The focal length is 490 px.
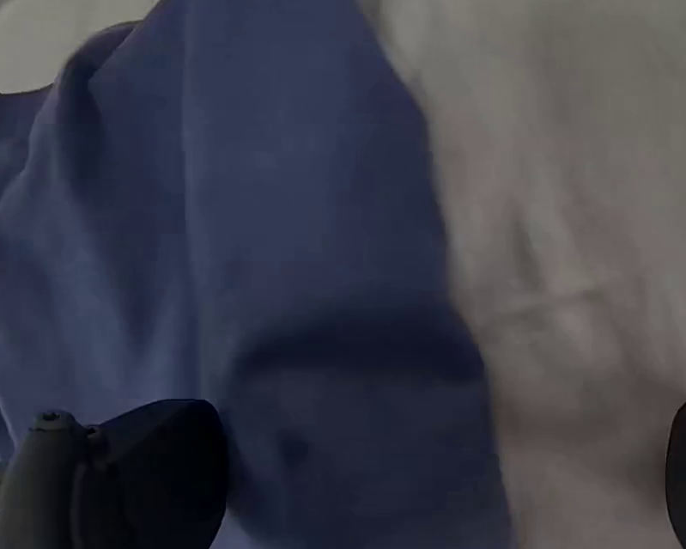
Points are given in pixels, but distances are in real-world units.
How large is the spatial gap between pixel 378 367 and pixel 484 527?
0.041m

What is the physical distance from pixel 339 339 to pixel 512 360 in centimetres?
3.6

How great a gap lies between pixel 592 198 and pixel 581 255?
12 mm

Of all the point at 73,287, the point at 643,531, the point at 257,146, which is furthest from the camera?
the point at 73,287

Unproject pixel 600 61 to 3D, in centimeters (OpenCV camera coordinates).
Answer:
(5.8, -4.7, 9.2)

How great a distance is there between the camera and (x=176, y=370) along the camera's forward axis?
0.122m

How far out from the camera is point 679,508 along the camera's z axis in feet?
0.243

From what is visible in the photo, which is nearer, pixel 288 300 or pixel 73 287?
pixel 288 300

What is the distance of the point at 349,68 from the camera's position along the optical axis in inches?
4.06

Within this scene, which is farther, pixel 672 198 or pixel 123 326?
pixel 123 326

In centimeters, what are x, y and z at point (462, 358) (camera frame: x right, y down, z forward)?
(2.4, 1.8, 9.8)

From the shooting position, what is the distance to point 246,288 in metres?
0.109

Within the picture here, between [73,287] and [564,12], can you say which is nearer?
[564,12]

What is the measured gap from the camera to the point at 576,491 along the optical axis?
86mm

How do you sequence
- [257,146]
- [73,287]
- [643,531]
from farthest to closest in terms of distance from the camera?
[73,287] > [257,146] > [643,531]

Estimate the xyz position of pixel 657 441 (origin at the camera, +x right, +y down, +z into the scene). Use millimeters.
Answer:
(60, 37, 81)

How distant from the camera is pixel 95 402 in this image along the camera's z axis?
13.4cm

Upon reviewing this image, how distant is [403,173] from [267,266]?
3.6 cm

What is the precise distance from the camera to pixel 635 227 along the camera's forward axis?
0.284 ft

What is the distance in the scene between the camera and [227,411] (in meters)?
0.112

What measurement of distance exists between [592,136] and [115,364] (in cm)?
13.5

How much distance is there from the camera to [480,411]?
95 mm

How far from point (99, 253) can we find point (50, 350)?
0.141 feet
